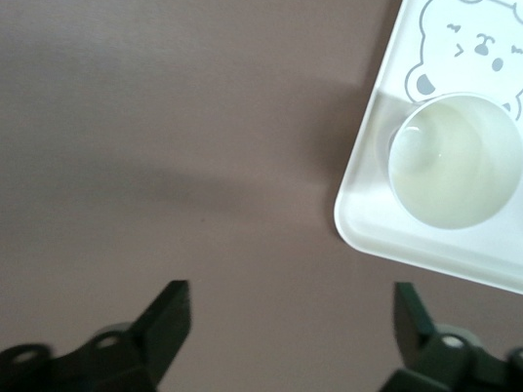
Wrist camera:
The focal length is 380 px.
If the arm reached for the image centre instead of the tray at (482, 28), which way would it be off from the tray at (482, 28), left or right?
left
Is the horizontal gap from the cup to the right edge bigger than half the image width?
no
